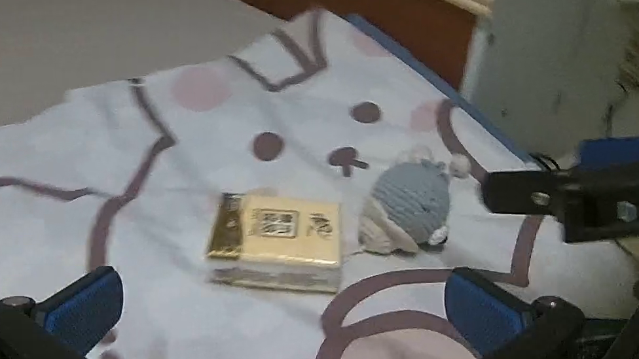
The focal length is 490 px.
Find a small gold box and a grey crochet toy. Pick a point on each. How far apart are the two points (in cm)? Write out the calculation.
Small gold box: pixel (268, 242), depth ≈ 26.0 cm
Grey crochet toy: pixel (406, 206), depth ≈ 27.2 cm
Gap in the image plane ≈ 8.0 cm
Depth gap = 27.2 − 26.0 = 1.2 cm
Total distance = √(gap in the image plane² + depth gap²) = √(8.0² + 1.2²) = 8.1 cm
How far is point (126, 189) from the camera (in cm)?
32.4
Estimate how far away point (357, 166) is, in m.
0.344
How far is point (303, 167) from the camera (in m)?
0.339
